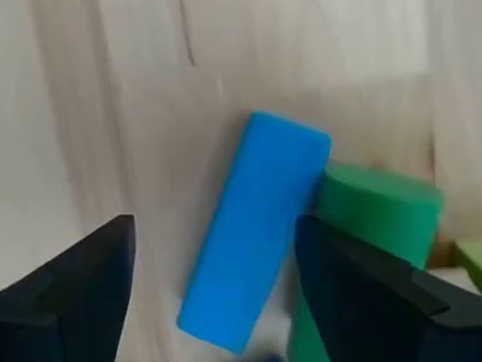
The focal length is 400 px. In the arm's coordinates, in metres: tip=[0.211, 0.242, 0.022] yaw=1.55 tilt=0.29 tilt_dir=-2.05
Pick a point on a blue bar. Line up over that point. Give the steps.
Blue bar: pixel (256, 235)
Where the gripper would land: (228, 220)
Gap right in the picture: about 0.009 m
Gap up in the picture: about -0.004 m
Picture right, in the arm's axes = (cos(yaw), sin(yaw)) = (cos(1.55), sin(1.55)) = (0.021, 1.000)
Picture up, in the arm's axes = (-sin(yaw), cos(yaw)) = (-1.000, 0.021)
Move = gap right * picture right + gap up * picture up = 0.009 * (0.021, 1.000) + (-0.004) * (-1.000, 0.021) = (0.004, 0.009) m
Goal = tip + move = (0.211, 0.242) + (0.004, 0.009) = (0.215, 0.251) m
Length of the move = sqrt(0.004^2 + 0.009^2) = 0.010 m
Already lined up (within 0.02 m)? 0.010 < 0.02, so yes
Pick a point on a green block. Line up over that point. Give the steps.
Green block: pixel (376, 228)
Where the gripper would land: (228, 220)
Gap right in the picture: about 0.039 m
Gap up in the picture: about 0.007 m
Picture right, in the arm's axes = (cos(yaw), sin(yaw)) = (cos(1.55), sin(1.55)) = (0.021, 1.000)
Picture up, in the arm's axes = (-sin(yaw), cos(yaw)) = (-1.000, 0.021)
Move = gap right * picture right + gap up * picture up = 0.039 * (0.021, 1.000) + 0.007 * (-1.000, 0.021) = (-0.006, 0.039) m
Goal = tip + move = (0.211, 0.242) + (-0.006, 0.039) = (0.205, 0.281) m
Length of the move = sqrt((-0.006)^2 + 0.039^2) = 0.039 m
Already lined up (within 0.02 m)? 0.039 >= 0.02, so no
